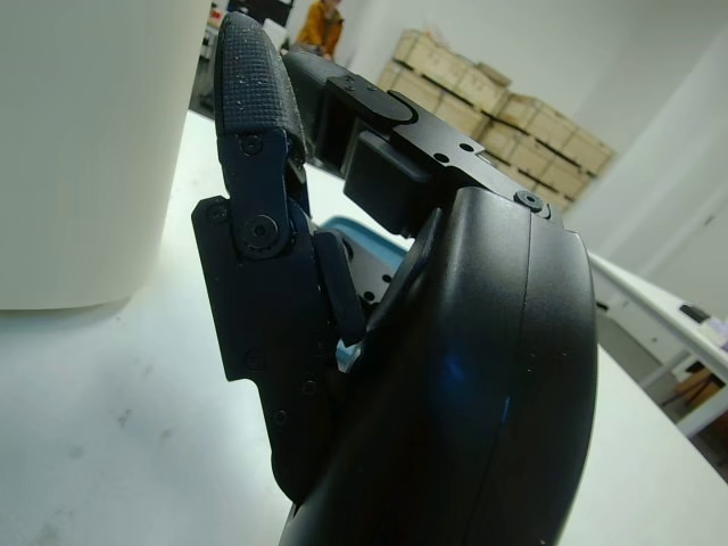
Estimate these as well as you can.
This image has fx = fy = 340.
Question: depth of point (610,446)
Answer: 296 millimetres

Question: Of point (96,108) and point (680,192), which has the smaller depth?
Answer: Point (96,108)

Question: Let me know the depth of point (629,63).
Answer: 2783 millimetres

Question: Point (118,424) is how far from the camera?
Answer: 134 millimetres

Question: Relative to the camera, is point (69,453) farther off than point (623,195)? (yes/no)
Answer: No

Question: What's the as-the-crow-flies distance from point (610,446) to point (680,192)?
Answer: 3616 millimetres

